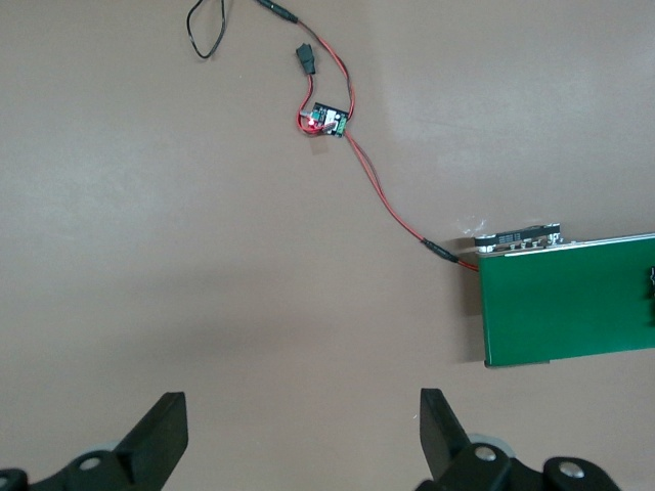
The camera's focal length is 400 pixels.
> distance camera pixel (621,123)
Use a full sentence.
The distance between the lens and pixel (621,123) is 21.3 inches.
> Do you think pixel (432,462) or pixel (122,263) is closer to the camera? Use a full sentence.
Weighing pixel (432,462) against pixel (122,263) for camera distance, the nearer is pixel (432,462).
> Which of pixel (576,261) or pixel (69,205) is the shorter distance from the camera? Use a full sentence.
Of the two, pixel (576,261) and pixel (69,205), the one nearest the camera is pixel (576,261).
> Distance of pixel (276,423) from the lens? Use a full sentence.
Relative to the camera, pixel (276,423) sits at a depth of 24.4 inches.
> Distance of pixel (485,209) from the lens? Use a full sentence.
The scene depth at pixel (485,209) is 22.1 inches.
> how far pixel (621,123) from pixel (69,205)
Use a full sentence.
The distance of pixel (621,123) from pixel (69,205) is about 31.2 inches.
